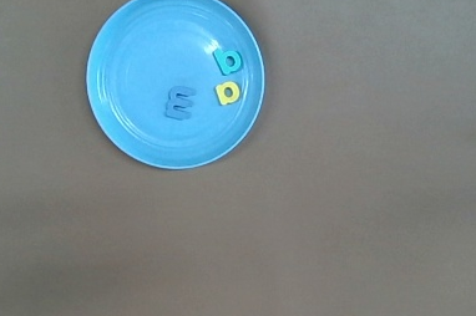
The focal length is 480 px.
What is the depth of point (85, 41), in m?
0.549
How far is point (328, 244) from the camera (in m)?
0.602
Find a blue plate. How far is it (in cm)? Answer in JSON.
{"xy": [135, 55], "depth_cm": 54.7}
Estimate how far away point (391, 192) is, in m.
0.592
